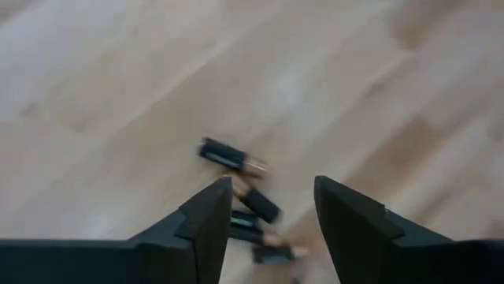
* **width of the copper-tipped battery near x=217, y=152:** 1.3 centimetres
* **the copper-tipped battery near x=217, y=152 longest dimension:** 5.3 centimetres
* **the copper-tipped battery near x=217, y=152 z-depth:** 17.5 centimetres
